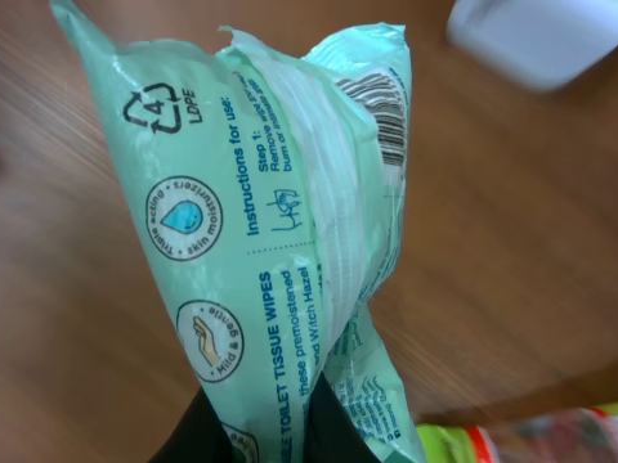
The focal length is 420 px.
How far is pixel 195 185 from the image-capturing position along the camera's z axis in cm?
6.2

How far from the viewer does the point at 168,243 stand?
0.203 ft

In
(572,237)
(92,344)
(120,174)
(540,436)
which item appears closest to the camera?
(120,174)

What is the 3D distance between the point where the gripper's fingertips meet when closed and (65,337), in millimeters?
155

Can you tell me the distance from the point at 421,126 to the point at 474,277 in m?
0.10

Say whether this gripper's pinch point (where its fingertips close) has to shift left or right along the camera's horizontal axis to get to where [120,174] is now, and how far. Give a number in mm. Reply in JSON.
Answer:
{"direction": "left", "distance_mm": 21}

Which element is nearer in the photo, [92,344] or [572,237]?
[92,344]

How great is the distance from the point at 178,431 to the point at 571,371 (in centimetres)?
27.9

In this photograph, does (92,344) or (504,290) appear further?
(504,290)

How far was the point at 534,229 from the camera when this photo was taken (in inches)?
10.93

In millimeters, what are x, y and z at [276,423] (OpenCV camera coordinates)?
(-5, 31, 67)

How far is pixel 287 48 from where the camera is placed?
0.25 m

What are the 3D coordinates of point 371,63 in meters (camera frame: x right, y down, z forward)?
(0.014, -0.037, 0.094)

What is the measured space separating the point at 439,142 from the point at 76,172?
0.703ft

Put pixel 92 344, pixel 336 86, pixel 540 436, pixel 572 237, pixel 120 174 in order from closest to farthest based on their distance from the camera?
1. pixel 120 174
2. pixel 336 86
3. pixel 92 344
4. pixel 540 436
5. pixel 572 237

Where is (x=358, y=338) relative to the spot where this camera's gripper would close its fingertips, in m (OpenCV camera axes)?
(0.022, -0.006, 0.020)

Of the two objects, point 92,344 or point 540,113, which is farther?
point 540,113

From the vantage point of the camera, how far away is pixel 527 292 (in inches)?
10.60

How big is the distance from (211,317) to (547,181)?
28.3 cm

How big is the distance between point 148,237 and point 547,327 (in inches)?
10.79

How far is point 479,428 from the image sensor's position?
23.9 centimetres

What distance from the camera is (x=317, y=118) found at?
0.254 feet

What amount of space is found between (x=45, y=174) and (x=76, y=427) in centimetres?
13.0

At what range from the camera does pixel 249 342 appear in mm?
65

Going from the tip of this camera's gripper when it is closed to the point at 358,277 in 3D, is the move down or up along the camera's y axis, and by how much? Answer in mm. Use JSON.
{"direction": "up", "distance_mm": 26}

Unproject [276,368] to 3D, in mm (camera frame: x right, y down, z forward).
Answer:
(-5, 22, 66)

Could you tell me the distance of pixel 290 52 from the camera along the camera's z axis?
252 mm
